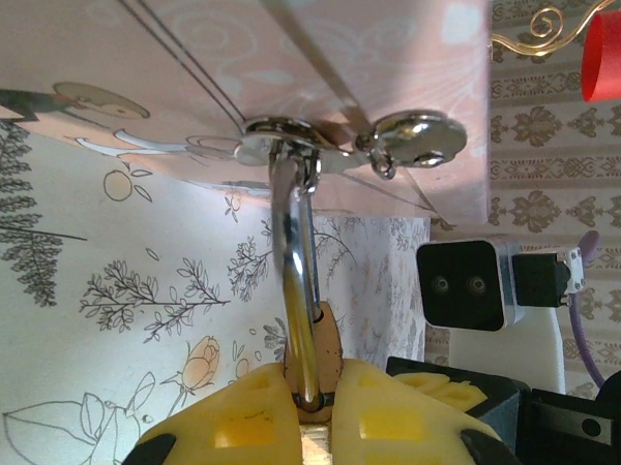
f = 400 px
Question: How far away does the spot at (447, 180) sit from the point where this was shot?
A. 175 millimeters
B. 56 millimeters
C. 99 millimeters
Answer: C

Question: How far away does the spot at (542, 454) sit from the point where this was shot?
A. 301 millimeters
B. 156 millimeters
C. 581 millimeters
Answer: B

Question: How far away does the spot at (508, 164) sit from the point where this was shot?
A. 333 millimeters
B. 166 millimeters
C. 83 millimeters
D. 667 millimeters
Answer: D

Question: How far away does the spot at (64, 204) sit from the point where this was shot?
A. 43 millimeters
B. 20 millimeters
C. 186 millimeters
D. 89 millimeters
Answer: D

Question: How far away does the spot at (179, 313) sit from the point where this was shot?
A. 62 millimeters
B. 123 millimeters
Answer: B

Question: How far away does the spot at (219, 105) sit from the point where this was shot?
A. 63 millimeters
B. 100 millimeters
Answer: A

